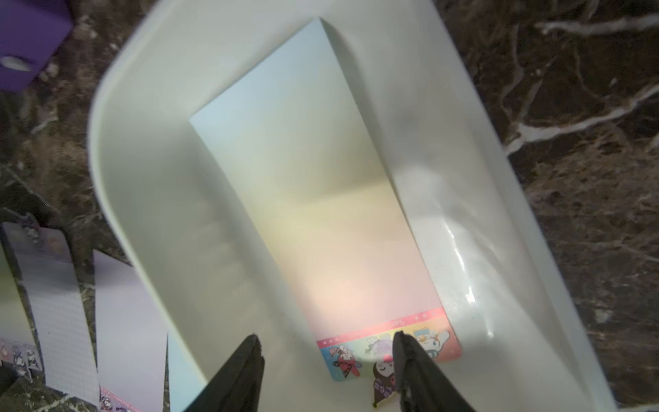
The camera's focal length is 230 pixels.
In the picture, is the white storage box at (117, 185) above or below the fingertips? The white storage box at (117, 185) appears above the fingertips in the picture.
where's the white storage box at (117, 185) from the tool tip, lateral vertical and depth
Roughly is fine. 11 centimetres to the left, 5 centimetres up and 5 centimetres forward in the hand's frame.
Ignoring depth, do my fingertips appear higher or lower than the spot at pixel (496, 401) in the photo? In the photo, the fingertips appear higher than the spot at pixel (496, 401).
